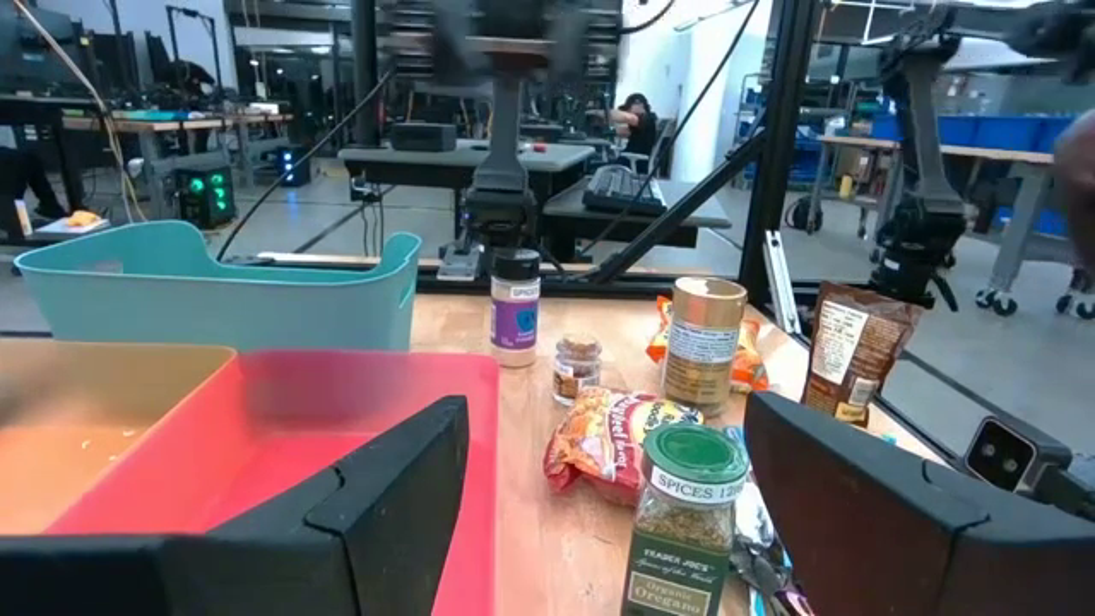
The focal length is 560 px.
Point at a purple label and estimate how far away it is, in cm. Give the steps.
Pixel: (510, 313)
Edge pixels: (514, 302), (514, 348)
Size in pixels = 348 − 302 = 46 px
Real size ≈ 4.6 cm
Depth = focal length × real size / size in pixels = 560 × 4.6 / 46 = 56.0 cm
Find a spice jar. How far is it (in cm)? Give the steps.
Pixel: (693, 461)
Edge pixels: (635, 516), (732, 529)
Size in pixels = √((732 − 635)² + (529 − 516)²) = 98 px
Real size ≈ 3.9 cm
Depth = focal length × real size / size in pixels = 560 × 3.9 / 98 = 22.3 cm
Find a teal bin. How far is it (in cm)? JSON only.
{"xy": [127, 284], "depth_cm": 37.0}
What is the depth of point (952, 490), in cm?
6.5
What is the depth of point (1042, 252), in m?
3.313
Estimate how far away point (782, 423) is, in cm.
9.1
